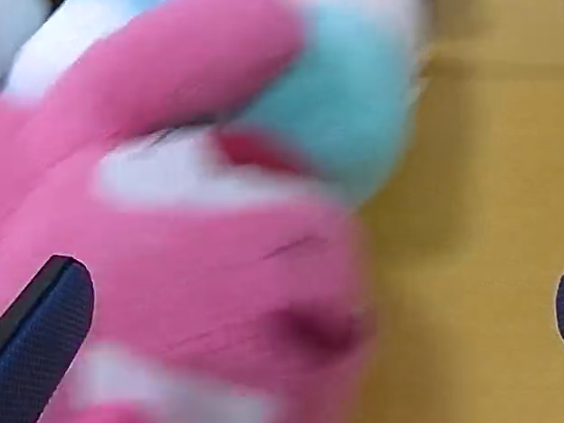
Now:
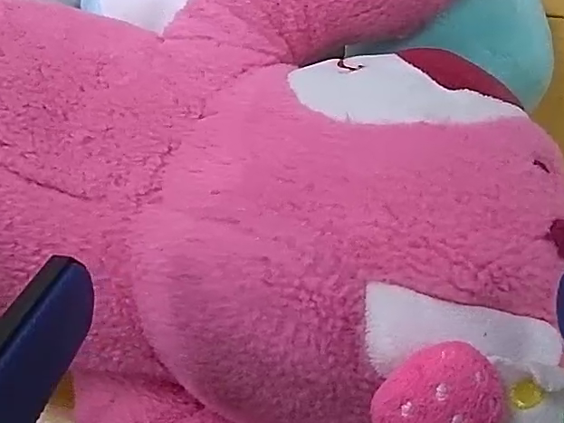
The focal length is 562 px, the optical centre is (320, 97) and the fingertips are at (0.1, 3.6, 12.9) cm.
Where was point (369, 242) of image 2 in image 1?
[107, 312]
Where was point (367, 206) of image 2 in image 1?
[115, 279]
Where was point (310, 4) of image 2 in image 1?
[135, 89]
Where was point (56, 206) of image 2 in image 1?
out of view
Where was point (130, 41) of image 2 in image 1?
out of view
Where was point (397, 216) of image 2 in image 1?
[134, 291]
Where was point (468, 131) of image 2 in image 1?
[218, 217]
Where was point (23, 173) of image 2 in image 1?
out of view
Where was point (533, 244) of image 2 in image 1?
[246, 328]
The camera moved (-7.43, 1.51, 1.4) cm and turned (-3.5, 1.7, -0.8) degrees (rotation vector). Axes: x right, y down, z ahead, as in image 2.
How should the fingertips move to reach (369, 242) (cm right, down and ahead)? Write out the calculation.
In image 1: (107, 312)
Lens distortion: too large to triangulate
Depth by eye ≈ 12.7 cm
Right of the camera = (x - centre x) · depth / focal length = (369 - 320) · 12.7 / 562 = 1.1 cm
Down from the camera = (y - centre y) · depth / focal length = (242 - 97) · 12.7 / 562 = 3.3 cm
Offset = (right, down, depth) - fingertips = (1.1, 3.3, 12.7) - (0.1, 3.6, 12.9) = (1.0, -0.3, -0.2) cm
Is that point where the fingertips would close? yes
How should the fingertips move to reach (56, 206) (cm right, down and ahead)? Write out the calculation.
In image 1: out of view, so can't triangulate
Depth by eye ≈ 14.5 cm
Right of the camera ≈ -7.5 cm
Down from the camera ≈ 3.1 cm
Offset = (right, down, depth) - fingertips = (-7.5, 3.1, 14.5) - (0.1, 3.6, 12.9) = (-7.6, -0.5, 1.6) cm
Is that point where the fingertips would close? no
